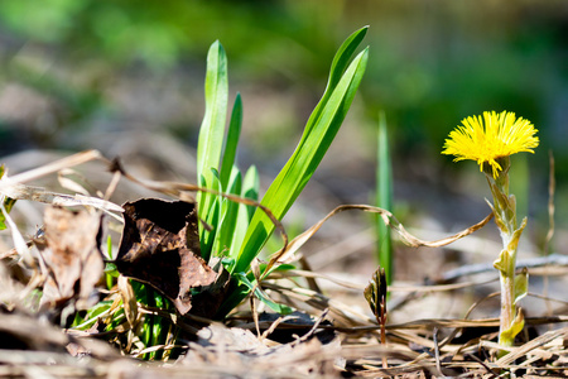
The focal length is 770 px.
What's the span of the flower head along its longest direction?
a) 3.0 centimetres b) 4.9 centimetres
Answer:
a
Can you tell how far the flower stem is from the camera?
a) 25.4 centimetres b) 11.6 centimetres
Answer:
a
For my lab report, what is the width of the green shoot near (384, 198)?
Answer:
0.7 centimetres
